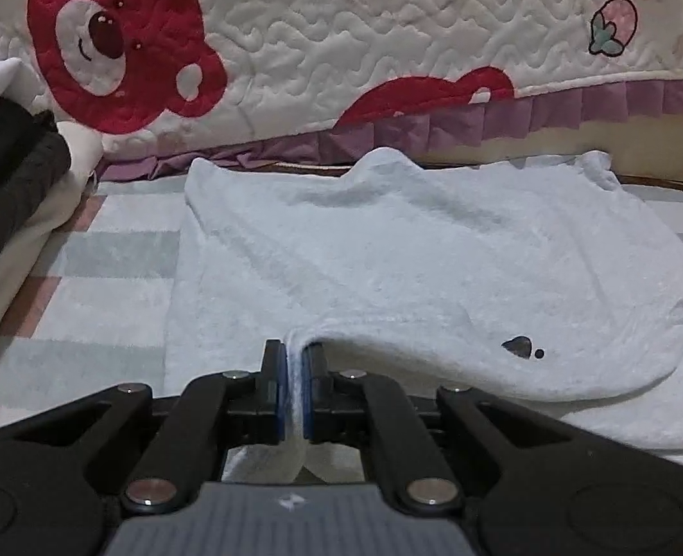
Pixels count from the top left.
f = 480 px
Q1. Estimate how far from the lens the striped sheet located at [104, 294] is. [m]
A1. 0.349 m

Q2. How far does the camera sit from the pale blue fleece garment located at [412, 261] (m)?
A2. 0.389 m

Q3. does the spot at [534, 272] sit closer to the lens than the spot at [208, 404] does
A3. No

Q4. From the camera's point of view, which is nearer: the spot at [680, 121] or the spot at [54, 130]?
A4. The spot at [54, 130]

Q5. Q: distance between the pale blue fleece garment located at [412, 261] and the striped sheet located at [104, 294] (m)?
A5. 0.248 m

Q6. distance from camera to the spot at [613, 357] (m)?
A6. 0.304 m

